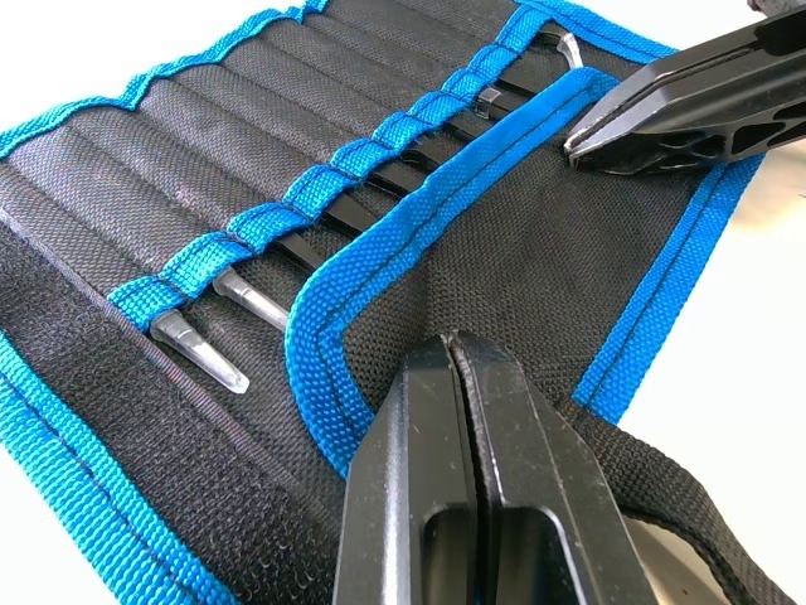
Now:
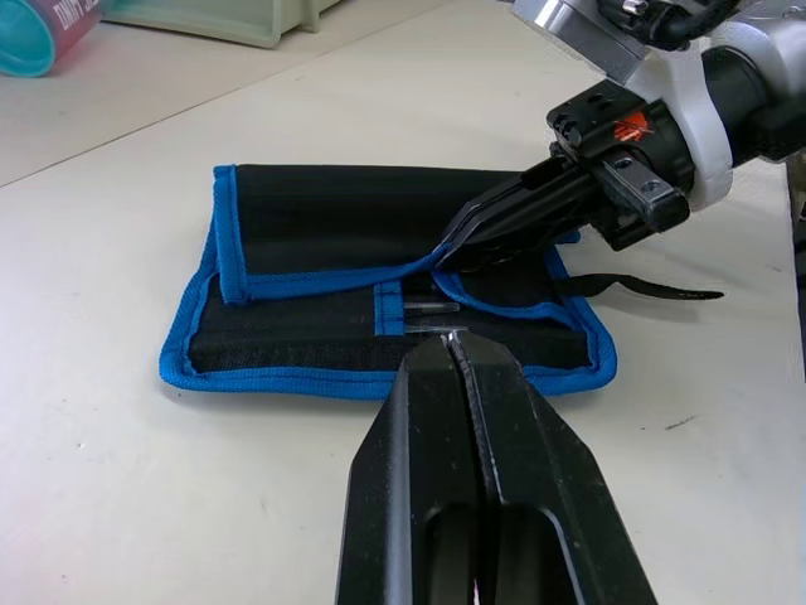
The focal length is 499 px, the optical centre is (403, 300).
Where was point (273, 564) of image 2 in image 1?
out of view
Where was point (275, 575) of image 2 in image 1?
out of view
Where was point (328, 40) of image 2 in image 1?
out of view
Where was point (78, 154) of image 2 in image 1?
out of view
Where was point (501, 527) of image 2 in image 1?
on the gripper
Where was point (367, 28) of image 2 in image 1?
out of view
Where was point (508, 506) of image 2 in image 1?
on the gripper
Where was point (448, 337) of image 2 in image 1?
on the gripper
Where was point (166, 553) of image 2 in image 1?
out of view
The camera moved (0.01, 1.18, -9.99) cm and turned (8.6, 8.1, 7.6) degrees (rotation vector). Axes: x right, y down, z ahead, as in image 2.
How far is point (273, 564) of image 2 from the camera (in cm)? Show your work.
Same point in image 1: out of view, so can't triangulate
Depth by eye ≈ 14.0 cm
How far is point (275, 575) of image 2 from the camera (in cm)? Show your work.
Same point in image 1: out of view, so can't triangulate
Depth by eye ≈ 13.8 cm
